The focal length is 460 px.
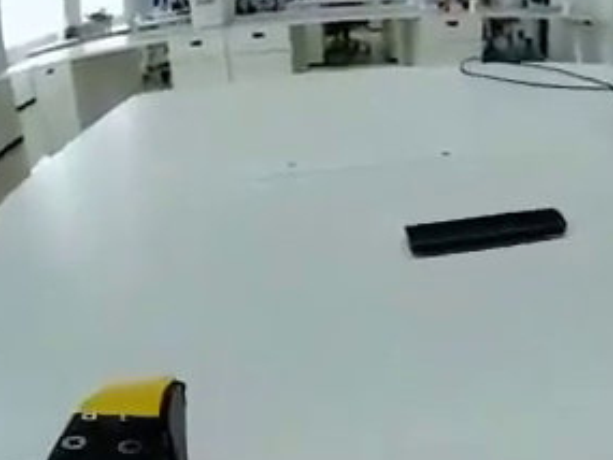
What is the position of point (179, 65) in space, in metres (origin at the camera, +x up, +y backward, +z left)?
(0.965, -2.636, 0.837)

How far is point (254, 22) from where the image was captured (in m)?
2.54

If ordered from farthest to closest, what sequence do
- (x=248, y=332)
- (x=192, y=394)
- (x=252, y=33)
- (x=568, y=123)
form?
(x=252, y=33)
(x=568, y=123)
(x=248, y=332)
(x=192, y=394)

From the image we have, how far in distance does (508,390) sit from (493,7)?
324.4cm

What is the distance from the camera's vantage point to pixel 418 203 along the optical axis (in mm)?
472

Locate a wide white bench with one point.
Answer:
(375, 345)

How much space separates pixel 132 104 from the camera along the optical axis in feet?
3.32

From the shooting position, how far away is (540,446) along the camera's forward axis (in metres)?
0.21

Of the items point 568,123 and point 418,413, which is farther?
point 568,123

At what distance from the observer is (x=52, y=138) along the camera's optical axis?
2.85 metres

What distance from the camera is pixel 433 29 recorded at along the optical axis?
2561 millimetres

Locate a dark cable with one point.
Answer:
(577, 78)

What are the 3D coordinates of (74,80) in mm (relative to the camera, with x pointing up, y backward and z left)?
(884, -2655, 1623)

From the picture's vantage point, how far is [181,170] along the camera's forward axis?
62.2 centimetres

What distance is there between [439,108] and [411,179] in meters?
0.29

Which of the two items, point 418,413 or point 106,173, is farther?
point 106,173

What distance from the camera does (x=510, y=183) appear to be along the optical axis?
0.48m

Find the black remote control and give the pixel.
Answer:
[485, 235]

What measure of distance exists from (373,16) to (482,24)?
71.5 centimetres

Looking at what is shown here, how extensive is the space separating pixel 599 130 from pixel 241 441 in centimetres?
66.1
